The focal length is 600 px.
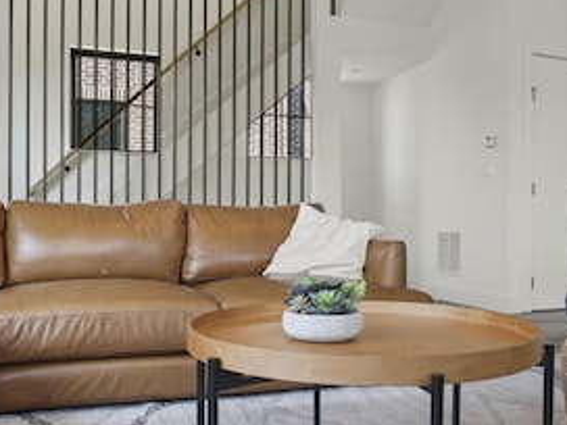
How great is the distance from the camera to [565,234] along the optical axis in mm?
4579

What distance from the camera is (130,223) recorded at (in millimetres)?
2810

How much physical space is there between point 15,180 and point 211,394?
199 inches

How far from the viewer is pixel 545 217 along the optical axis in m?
4.49

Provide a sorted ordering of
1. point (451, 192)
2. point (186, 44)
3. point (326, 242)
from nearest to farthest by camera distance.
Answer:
point (326, 242) < point (451, 192) < point (186, 44)

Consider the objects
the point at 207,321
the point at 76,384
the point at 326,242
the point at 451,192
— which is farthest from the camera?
the point at 451,192

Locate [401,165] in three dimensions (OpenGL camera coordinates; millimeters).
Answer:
(1320, 521, -6752)

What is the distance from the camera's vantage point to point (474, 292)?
4.80 meters

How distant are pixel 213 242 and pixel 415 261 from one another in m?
3.50

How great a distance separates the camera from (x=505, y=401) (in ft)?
7.46

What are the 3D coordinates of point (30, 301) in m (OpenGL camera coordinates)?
(-0.89, -0.31, -2.11)

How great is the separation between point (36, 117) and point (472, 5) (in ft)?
13.1

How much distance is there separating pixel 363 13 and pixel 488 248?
225cm

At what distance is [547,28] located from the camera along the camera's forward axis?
4.53 m

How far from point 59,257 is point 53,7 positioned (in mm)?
3771

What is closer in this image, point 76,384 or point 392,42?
point 76,384

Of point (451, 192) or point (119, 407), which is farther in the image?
point (451, 192)

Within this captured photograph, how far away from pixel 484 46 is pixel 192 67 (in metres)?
2.58

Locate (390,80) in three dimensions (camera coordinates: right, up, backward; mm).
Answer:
(1251, 1537, -7034)

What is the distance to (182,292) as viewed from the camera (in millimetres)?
2375

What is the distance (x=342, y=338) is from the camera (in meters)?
1.22

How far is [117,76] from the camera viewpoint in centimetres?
602

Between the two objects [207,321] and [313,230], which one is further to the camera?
[313,230]
